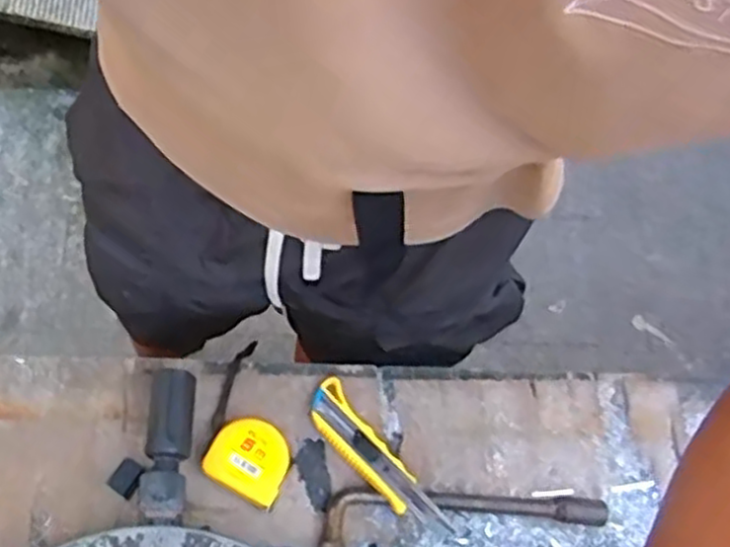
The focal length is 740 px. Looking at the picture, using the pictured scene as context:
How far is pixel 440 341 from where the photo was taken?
81.1 cm

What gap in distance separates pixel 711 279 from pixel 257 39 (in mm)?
1500

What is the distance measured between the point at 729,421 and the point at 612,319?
121.6cm

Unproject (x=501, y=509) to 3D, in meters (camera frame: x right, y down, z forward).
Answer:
(0.118, 0.216, 0.681)

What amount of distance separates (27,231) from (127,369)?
939mm

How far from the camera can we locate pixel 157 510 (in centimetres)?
55.8

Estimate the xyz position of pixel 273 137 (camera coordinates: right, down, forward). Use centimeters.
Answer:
(-4.9, -6.7, 37.4)

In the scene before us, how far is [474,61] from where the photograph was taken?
0.30 m

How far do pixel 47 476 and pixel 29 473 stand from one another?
1.8 centimetres

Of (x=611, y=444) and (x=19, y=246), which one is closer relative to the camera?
(x=611, y=444)

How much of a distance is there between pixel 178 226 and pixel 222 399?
16.4cm

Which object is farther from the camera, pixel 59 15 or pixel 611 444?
pixel 59 15

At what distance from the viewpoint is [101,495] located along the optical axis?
0.61 metres

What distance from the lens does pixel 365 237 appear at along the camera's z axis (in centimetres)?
48.6

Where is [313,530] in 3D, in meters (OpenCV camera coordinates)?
(-0.048, 0.226, 0.633)

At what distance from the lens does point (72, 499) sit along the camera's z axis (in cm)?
60.6

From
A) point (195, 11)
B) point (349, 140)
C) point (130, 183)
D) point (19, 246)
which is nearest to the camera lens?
point (195, 11)

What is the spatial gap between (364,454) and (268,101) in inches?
15.84

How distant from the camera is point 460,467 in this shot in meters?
0.69

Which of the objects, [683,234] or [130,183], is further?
[683,234]

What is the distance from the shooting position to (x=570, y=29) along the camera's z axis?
0.920ft

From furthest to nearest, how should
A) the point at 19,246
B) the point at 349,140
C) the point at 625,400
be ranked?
the point at 19,246 > the point at 625,400 > the point at 349,140

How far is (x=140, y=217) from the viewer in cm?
67.5
